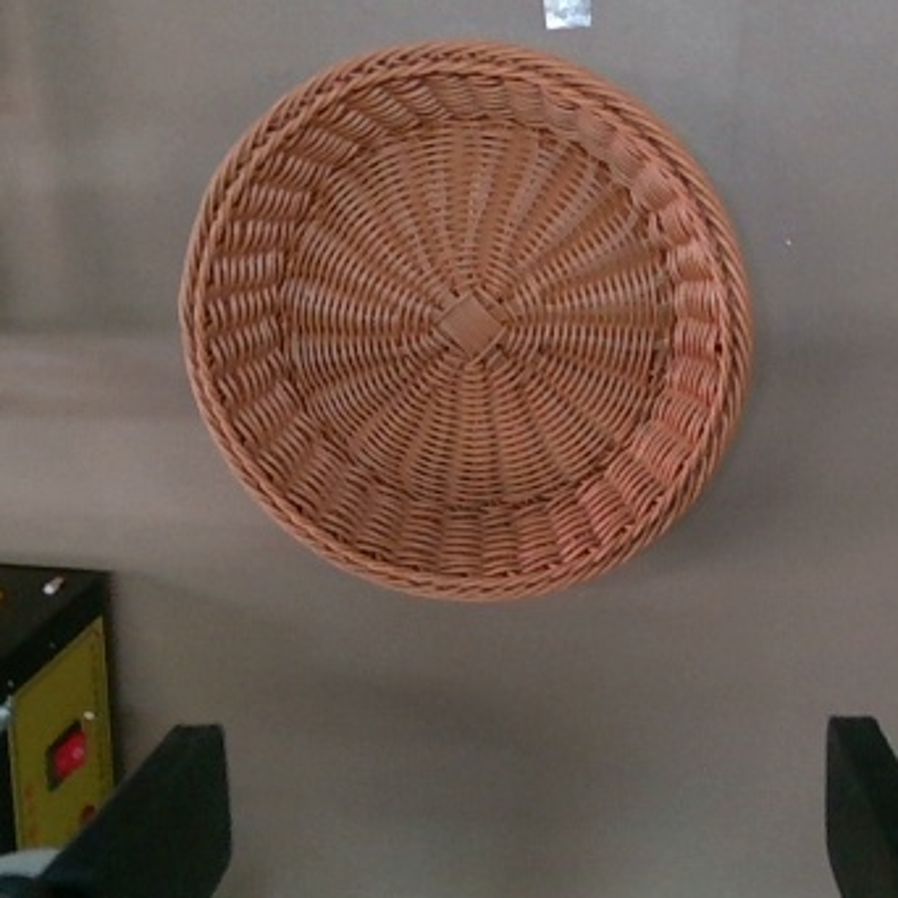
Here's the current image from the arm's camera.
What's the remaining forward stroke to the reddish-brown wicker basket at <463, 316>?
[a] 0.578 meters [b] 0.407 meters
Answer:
b
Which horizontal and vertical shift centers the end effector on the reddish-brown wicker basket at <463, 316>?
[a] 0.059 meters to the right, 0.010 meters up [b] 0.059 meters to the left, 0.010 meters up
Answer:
b
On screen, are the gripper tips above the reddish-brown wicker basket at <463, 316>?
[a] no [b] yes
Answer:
a
